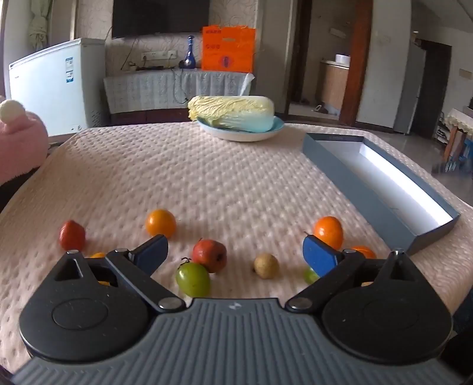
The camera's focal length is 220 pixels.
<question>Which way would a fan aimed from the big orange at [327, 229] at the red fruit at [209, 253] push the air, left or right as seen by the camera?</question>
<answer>left</answer>
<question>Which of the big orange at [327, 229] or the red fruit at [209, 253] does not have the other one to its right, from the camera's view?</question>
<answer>the big orange</answer>
